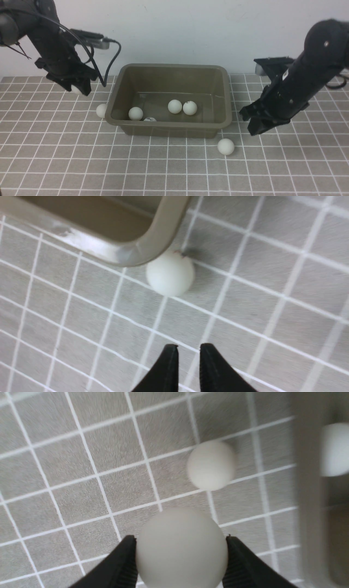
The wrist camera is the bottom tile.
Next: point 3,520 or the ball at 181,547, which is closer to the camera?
The ball at 181,547

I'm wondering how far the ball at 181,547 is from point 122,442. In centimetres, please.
14.6 centimetres

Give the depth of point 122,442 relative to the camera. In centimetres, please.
22.0 centimetres

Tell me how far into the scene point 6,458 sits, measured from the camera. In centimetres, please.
22.7 centimetres

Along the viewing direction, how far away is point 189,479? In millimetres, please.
228 millimetres

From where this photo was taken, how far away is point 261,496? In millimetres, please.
231 millimetres

